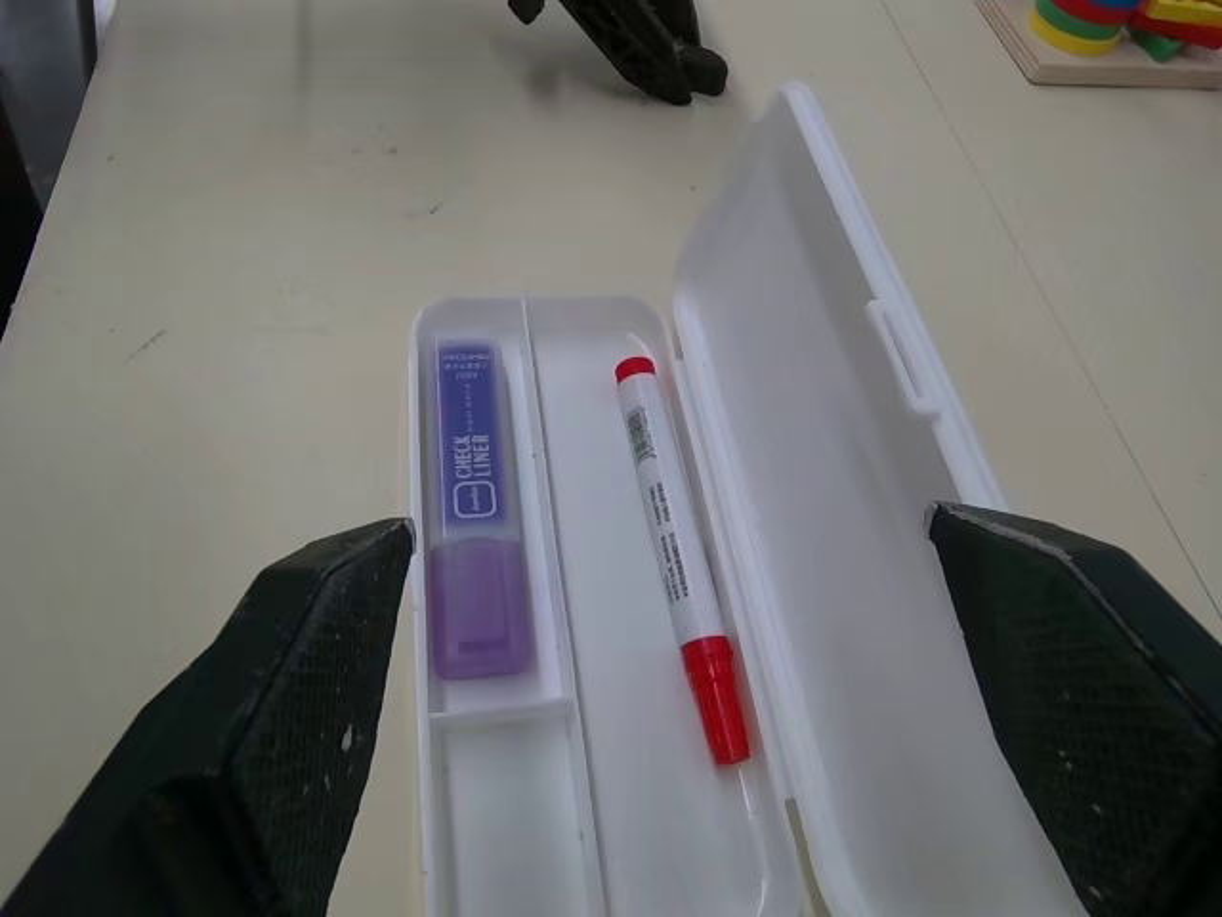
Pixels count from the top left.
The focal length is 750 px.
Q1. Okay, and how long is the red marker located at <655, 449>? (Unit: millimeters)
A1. Estimated 134 mm.

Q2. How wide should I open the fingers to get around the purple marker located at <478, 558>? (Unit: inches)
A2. 1.0 in

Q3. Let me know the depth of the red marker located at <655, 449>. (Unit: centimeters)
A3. 24.8 cm, roughly.

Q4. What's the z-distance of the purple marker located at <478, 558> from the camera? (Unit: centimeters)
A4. Looks like 20.4 cm.

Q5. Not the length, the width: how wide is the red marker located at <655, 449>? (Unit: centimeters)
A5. My estimate is 1.4 cm.

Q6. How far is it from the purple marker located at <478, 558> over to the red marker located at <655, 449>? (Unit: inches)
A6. Looks like 2.9 in.

